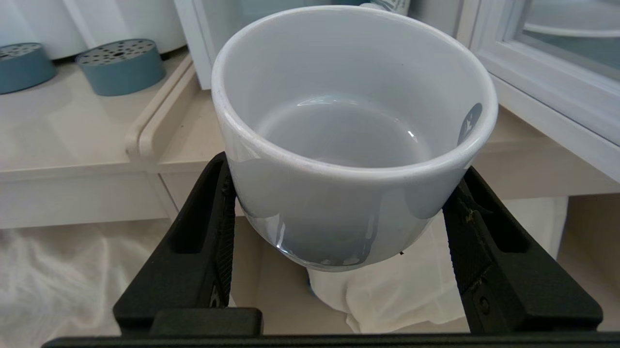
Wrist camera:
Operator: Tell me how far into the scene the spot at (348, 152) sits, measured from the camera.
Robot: 13.0 centimeters
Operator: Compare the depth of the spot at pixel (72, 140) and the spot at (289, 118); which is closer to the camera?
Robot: the spot at (289, 118)
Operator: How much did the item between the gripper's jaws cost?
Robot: The photo doesn't show what it cost, so I can't tell.
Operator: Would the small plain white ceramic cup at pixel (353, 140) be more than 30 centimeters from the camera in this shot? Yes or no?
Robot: no
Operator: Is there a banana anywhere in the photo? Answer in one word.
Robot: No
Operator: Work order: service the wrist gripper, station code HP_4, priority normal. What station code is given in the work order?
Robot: The station code in the work order is HP_4.
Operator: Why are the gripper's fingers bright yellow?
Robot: The gripper's fingers aren't yellow; they are black.
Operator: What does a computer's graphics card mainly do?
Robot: A graphics card mainly processes and produces the images shown on a screen.
